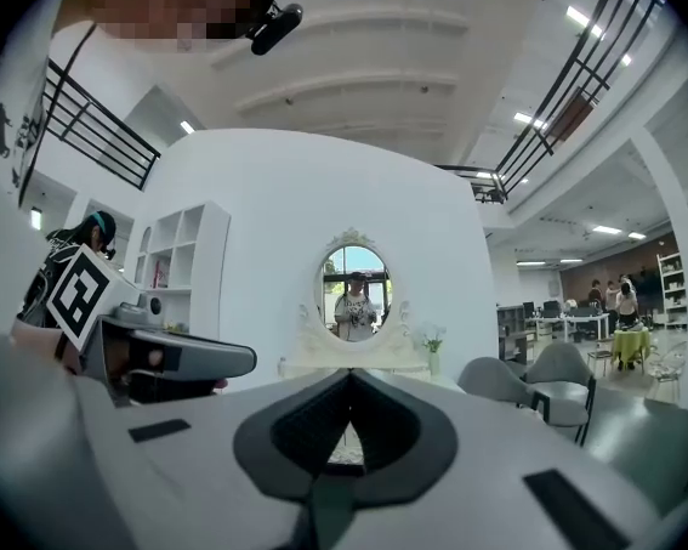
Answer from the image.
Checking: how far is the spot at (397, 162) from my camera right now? Along the camera's viewing axis, the spot at (397, 162) is 88.9 centimetres out.
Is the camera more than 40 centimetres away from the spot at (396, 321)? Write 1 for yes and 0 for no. 1
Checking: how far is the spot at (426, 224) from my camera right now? Looking through the camera, the spot at (426, 224) is about 84.1 centimetres away.
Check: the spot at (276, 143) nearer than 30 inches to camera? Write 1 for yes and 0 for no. 0
